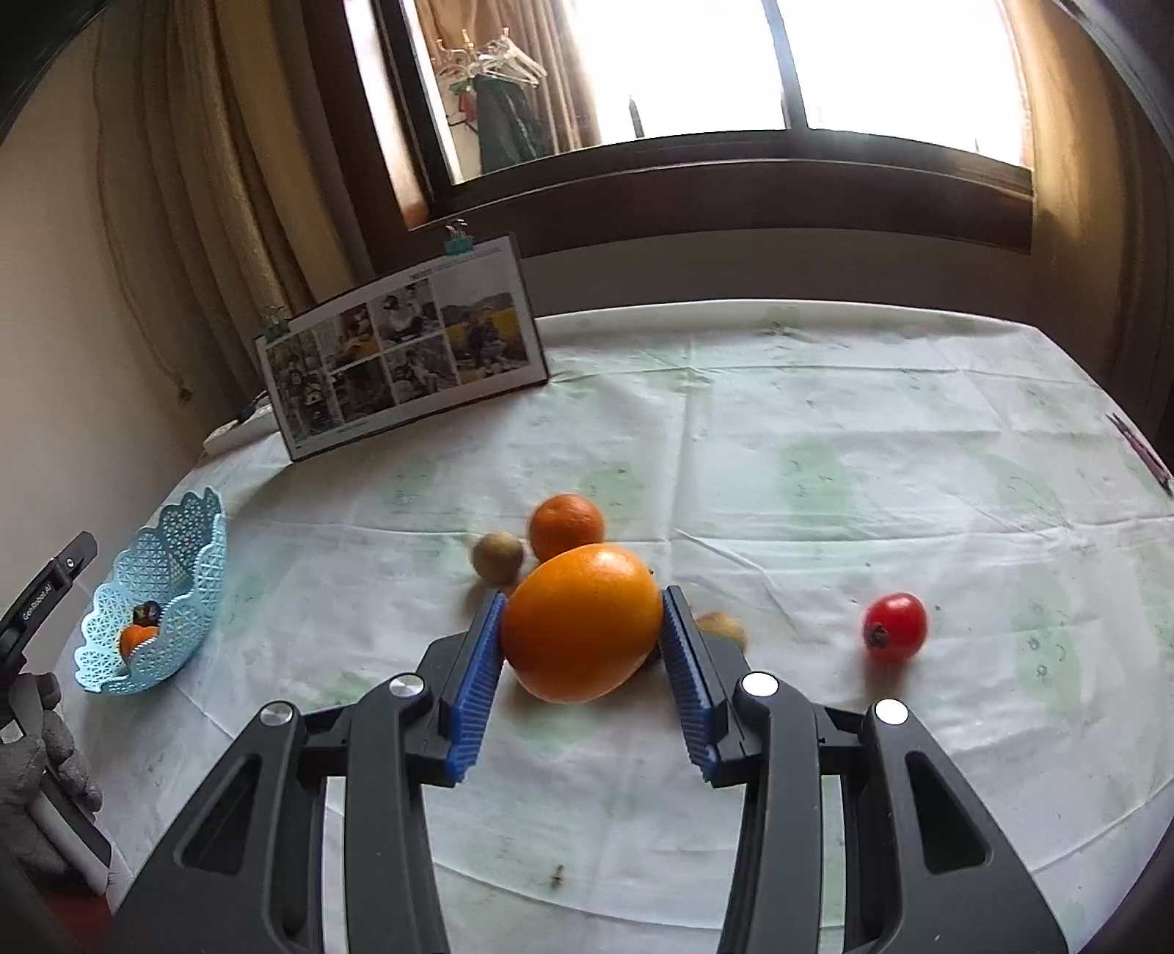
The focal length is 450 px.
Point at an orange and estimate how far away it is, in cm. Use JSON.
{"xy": [580, 624], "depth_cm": 9.9}
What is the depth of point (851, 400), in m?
0.280
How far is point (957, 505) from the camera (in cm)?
18.6
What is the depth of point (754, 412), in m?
0.293
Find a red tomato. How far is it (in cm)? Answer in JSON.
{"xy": [894, 627], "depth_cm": 13.2}
